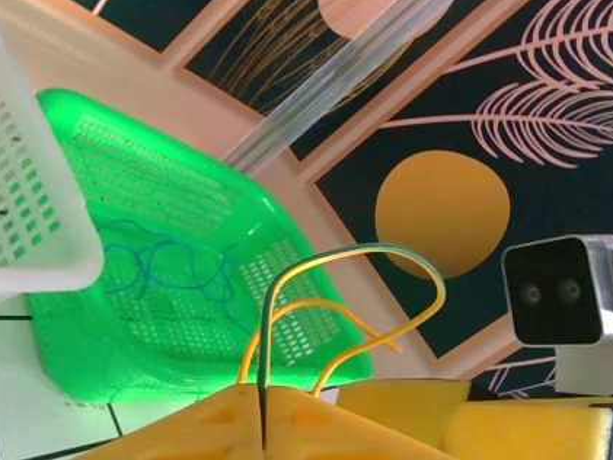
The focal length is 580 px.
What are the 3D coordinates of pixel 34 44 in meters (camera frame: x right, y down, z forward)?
(-0.280, -0.191, 0.560)

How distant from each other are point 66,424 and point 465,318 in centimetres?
53.8

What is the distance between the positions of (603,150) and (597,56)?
4.74 inches

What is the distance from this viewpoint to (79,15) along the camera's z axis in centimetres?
56.3

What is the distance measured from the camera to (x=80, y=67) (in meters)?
0.617

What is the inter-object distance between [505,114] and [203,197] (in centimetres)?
42.0

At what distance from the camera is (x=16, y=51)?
0.554 m

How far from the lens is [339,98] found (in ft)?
2.867

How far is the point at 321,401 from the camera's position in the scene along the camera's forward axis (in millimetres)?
87

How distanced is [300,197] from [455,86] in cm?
27.3

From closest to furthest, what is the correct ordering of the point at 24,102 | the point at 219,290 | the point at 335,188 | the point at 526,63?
the point at 24,102 → the point at 219,290 → the point at 526,63 → the point at 335,188

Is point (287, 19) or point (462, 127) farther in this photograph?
point (462, 127)

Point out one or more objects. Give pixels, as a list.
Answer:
- yellow-green wire (356, 248)

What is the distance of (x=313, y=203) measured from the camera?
2.897 ft

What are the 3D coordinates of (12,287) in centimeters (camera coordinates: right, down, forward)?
(-13.9, 2.7, 26.1)

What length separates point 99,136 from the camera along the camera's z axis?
484mm

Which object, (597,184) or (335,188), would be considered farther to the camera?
(335,188)

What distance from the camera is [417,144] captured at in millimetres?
825
